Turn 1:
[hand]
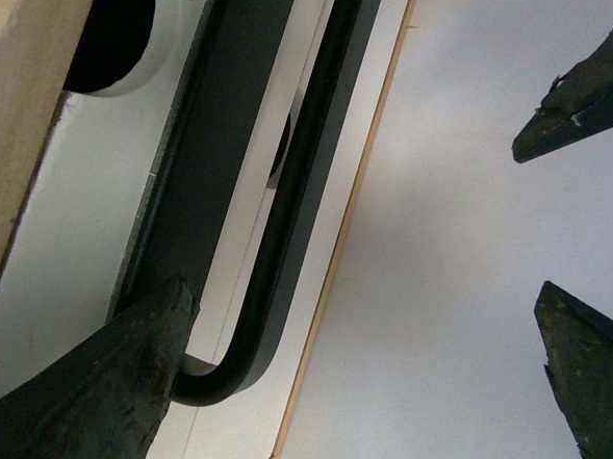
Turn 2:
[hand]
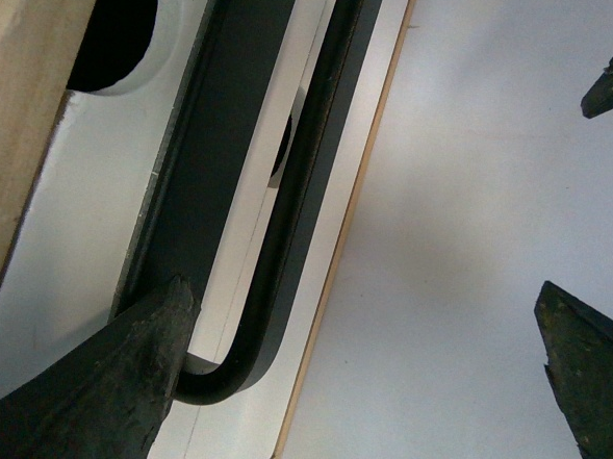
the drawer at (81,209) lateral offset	Left: 0.06 m
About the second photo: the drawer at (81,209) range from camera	0.08 m
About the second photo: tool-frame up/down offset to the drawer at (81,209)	Up: 0.03 m
